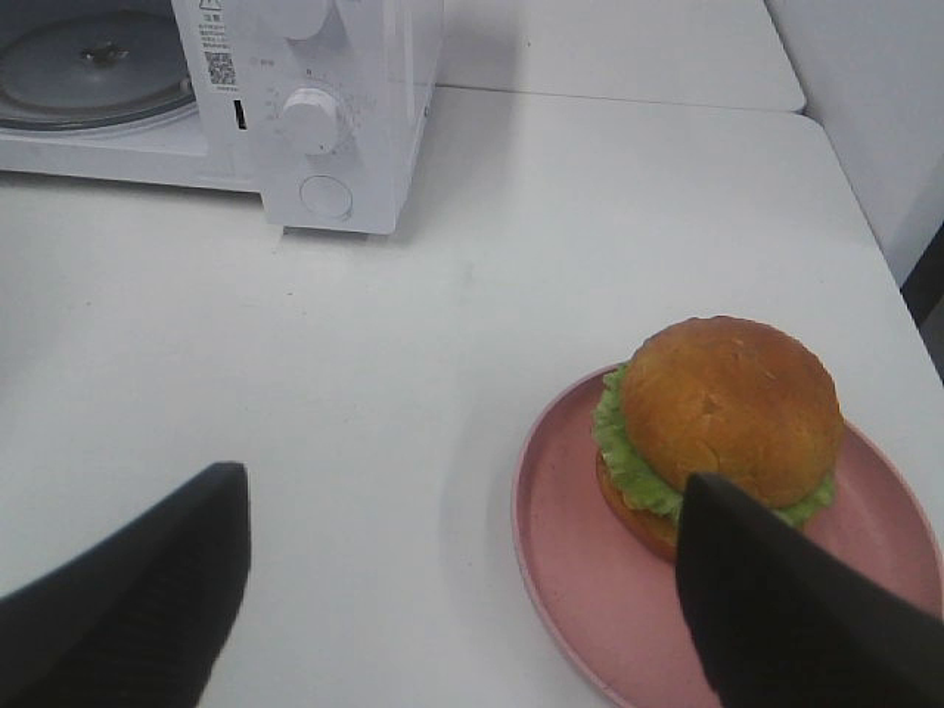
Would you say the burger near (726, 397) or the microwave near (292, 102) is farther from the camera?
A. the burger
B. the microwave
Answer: B
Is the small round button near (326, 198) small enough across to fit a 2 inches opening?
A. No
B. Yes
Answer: B
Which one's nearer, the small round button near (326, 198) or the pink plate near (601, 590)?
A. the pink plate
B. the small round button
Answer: A
